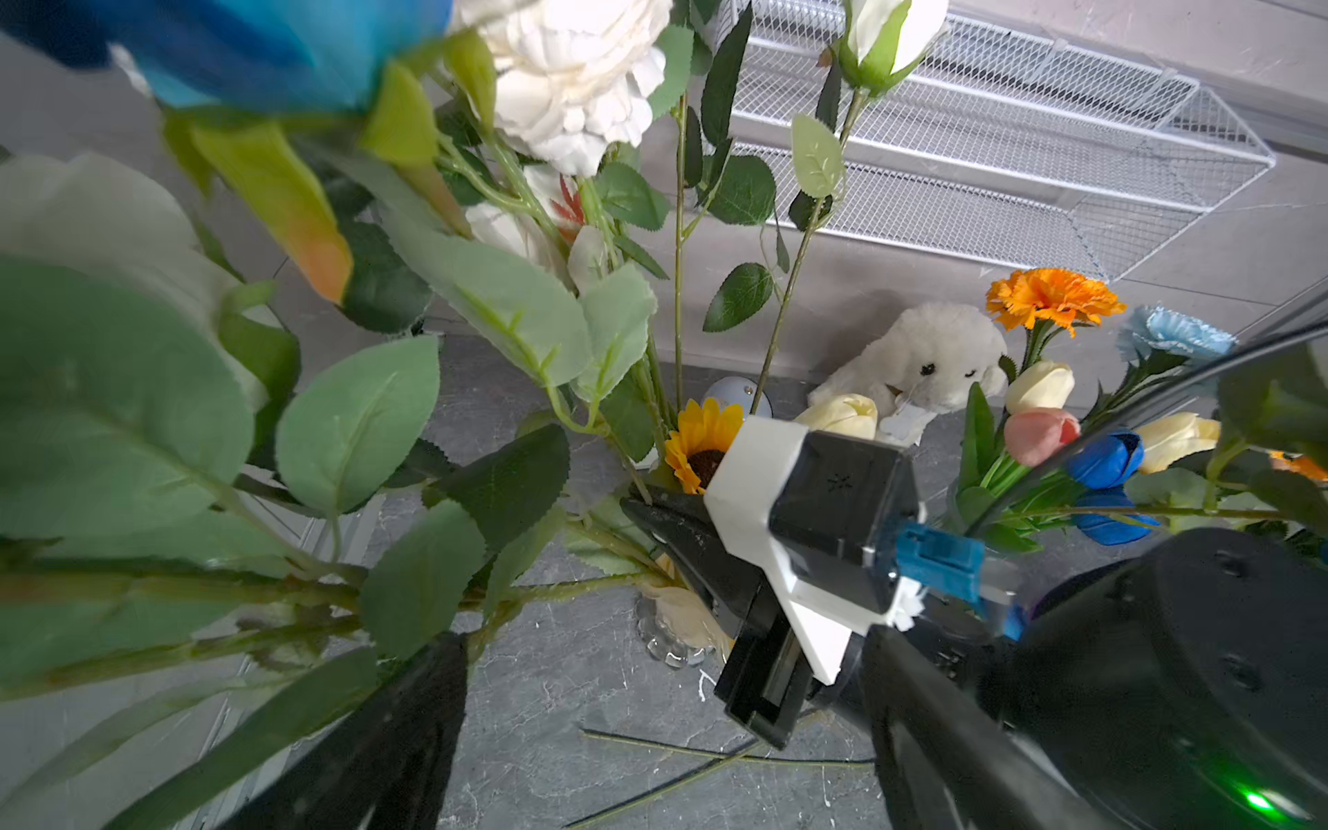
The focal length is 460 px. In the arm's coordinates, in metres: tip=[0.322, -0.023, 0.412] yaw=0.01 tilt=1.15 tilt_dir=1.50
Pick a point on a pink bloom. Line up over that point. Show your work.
Pink bloom: at (1039, 430)
Spot straight below the gripper: (584, 760)
Gap right in the picture ≈ 0.253 m
Gap up in the picture ≈ 0.143 m
Picture right, in the arm's axes = (cos(yaw), sin(yaw)) = (cos(0.01), sin(0.01)) = (1.000, 0.010)
Picture up, in the arm's axes = (-sin(yaw), cos(yaw)) = (-0.010, 1.000)
Move = gap right * picture right + gap up * picture up = 0.253 * (1.000, 0.010) + 0.143 * (-0.010, 1.000) = (0.252, 0.146) m
New position = tip + move = (0.322, -0.023) + (0.252, 0.146) = (0.574, 0.123) m
Length of the move = sqrt(0.252^2 + 0.146^2) = 0.291 m
Lined up to begin with (within 0.02 m)? 0.291 >= 0.02, so no
